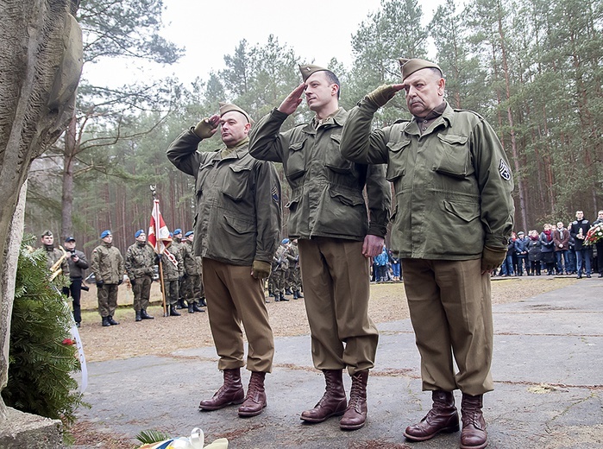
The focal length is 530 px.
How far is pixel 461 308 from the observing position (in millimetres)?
2652

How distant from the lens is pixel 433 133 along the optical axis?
2.82m

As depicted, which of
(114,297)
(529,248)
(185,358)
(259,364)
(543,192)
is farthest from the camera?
(543,192)

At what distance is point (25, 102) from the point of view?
6.19 feet

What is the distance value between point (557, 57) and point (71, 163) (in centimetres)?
2279

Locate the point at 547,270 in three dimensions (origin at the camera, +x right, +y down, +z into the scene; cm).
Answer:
(979, 184, 2100)

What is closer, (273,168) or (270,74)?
(273,168)

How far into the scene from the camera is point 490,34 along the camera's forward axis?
90.3 feet

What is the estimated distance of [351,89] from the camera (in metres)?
26.3

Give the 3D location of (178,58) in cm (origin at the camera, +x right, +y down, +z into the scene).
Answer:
(-412, -555, 1764)

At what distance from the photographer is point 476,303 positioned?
2664 millimetres

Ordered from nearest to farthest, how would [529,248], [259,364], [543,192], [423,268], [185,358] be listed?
[423,268]
[259,364]
[185,358]
[529,248]
[543,192]

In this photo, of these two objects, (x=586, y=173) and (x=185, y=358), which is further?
(x=586, y=173)

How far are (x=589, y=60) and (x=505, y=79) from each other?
389 cm

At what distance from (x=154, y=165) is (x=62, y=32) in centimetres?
3728

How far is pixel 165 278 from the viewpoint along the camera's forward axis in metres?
12.8

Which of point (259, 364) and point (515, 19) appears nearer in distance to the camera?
point (259, 364)

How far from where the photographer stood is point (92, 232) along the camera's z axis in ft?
75.2

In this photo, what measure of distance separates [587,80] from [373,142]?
90.3ft

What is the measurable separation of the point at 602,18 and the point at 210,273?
27521 millimetres

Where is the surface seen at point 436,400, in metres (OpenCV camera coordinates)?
(0.70, 0.91, 2.74)

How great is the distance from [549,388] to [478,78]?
93.0 feet

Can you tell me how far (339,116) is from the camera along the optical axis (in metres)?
3.32
